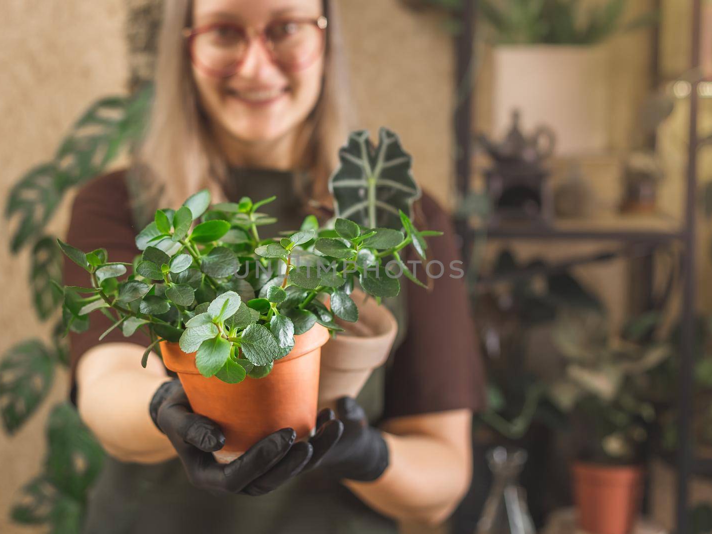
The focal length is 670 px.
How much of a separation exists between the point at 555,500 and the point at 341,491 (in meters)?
0.93

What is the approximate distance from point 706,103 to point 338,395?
1.49 metres

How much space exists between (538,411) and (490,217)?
17.6 inches

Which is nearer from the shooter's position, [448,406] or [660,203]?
[448,406]

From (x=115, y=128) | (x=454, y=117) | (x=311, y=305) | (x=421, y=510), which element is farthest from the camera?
(x=454, y=117)

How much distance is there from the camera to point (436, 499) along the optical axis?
0.96 meters

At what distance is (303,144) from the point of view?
3.36ft

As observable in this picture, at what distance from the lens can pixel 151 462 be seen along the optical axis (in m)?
0.89

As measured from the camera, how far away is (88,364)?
2.81 ft

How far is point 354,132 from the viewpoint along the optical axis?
599 millimetres

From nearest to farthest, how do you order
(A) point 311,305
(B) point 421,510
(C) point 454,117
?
(A) point 311,305 < (B) point 421,510 < (C) point 454,117

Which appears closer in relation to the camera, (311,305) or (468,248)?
(311,305)

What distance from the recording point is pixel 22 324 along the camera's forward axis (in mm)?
1701

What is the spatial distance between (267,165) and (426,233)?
60 cm

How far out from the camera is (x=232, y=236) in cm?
48

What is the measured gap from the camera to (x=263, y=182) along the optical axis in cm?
99

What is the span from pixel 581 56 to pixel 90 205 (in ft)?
3.47

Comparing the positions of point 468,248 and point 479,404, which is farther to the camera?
point 468,248

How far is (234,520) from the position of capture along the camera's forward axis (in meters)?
0.92

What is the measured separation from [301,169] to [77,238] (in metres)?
0.33

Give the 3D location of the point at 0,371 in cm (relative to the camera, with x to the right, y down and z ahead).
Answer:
(-73, 21, 137)

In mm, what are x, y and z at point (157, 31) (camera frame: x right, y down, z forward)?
(-427, -508, 1443)

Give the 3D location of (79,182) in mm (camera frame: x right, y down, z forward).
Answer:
(-561, -171, 1359)
